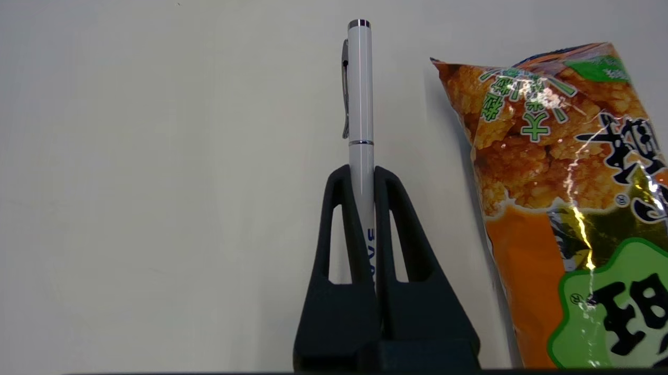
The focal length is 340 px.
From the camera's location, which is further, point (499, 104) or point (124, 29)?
point (124, 29)

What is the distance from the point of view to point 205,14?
0.221 meters

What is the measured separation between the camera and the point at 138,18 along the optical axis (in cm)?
21.9

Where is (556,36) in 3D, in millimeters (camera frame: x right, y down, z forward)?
(147, -100, 221)

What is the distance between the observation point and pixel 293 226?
0.600 feet

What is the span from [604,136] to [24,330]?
281 millimetres

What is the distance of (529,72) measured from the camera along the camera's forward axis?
156 millimetres

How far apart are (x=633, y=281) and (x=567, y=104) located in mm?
77

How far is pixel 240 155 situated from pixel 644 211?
191mm

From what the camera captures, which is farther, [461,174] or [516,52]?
[516,52]

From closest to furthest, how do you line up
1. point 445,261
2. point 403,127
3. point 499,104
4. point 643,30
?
point 499,104
point 445,261
point 403,127
point 643,30

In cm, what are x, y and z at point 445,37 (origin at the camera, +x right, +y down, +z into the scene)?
(7.2, -9.7, 21.9)

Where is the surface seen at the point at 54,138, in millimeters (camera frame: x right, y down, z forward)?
(-158, -28, 194)

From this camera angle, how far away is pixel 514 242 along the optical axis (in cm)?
15.2

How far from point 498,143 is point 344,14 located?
13.3cm

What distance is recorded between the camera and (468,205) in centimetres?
18.8

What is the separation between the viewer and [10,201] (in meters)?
0.183

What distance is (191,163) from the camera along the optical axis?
0.629 ft

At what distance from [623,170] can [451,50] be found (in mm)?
121

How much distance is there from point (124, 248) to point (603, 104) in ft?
0.783

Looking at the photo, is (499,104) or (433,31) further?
(433,31)

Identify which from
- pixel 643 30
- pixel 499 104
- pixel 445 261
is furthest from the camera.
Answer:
pixel 643 30

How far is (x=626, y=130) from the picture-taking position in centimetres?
14.2
